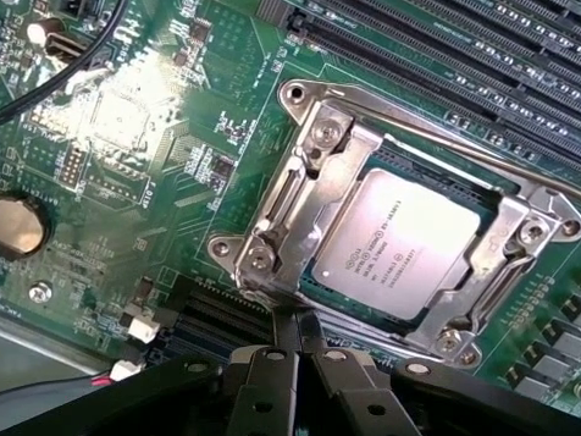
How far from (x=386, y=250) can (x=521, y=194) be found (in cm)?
4.3

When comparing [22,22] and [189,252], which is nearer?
[22,22]

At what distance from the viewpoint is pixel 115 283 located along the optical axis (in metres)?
0.166

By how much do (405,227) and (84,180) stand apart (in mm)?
102

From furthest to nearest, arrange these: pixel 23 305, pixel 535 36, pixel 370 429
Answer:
pixel 23 305 → pixel 535 36 → pixel 370 429

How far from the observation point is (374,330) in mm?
163

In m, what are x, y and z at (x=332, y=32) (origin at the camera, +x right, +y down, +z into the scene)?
(0.011, -0.050, 0.127)

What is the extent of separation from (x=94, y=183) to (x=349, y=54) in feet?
0.291

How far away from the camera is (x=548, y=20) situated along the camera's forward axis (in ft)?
0.416

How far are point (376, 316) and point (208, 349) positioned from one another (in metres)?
0.059

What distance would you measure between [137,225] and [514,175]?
0.118m

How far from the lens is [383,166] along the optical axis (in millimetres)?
143

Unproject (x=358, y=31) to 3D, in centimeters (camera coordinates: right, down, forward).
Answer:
(1.8, -5.0, 12.8)

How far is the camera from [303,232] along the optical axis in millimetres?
148

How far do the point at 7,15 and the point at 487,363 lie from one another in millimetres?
191

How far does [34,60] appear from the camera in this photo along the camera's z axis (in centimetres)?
13.6

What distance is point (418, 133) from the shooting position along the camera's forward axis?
0.140 metres

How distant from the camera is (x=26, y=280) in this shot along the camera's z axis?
0.544ft

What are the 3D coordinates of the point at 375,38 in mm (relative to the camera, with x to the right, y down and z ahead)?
(23, -48, 129)

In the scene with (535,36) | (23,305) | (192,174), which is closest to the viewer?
(535,36)

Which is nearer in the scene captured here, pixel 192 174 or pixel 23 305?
pixel 192 174

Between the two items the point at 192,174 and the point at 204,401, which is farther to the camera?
the point at 192,174

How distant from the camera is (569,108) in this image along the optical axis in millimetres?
136
